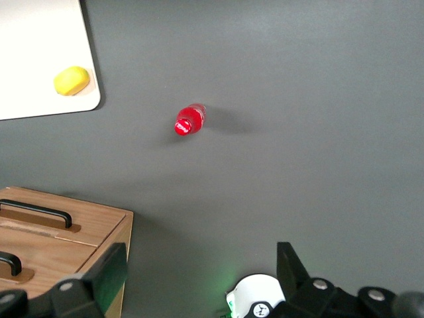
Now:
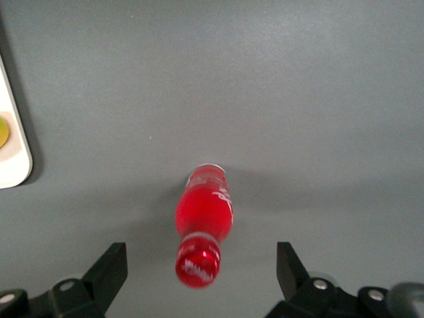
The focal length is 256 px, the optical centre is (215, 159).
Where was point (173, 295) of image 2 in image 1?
[173, 180]
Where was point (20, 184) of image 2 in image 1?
[93, 109]
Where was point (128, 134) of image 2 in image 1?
[153, 84]
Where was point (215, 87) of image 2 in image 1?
[202, 59]
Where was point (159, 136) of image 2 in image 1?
[170, 86]
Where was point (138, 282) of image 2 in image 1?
[154, 171]
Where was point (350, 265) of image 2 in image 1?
[277, 170]
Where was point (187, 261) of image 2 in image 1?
[179, 124]
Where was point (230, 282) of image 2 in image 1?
[206, 175]
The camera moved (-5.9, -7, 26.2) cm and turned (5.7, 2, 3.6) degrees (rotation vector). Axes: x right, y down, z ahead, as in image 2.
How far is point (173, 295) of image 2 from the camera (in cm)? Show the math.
In image 1: (173, 180)
Lens distortion: small
With the camera's turn undone = (173, 180) rotated by (-5.7, -2, -3.6) degrees = (165, 209)
Shift in y = 209 − 295 = -86 px
Pixels from centre = 209 − 159 = 50 px
Depth = (focal length × move down − pixels from centre × move ahead) / shift = (256 × (-7) − 50 × 26.2) / (-86) = (-1792 − 1310) / (-86) = -3102 / (-86) = 36.1 cm
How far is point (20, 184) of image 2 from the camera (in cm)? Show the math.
In image 1: (93, 109)
Lens distortion: small
With the camera's turn undone = (93, 109) rotated by (-5.7, -2, -3.6) degrees = (81, 142)
Shift in x = 81 − 20 = 61 px
Pixels from centre = 81 − 215 = -134 px
Depth = (focal length × move right − pixels from centre × move ahead) / shift = (256 × (-5.9) − (-134) × 26.2) / 61 = (-1510.4 − (-3510.8)) / 61 = 2000.4 / 61 = 32.8 cm
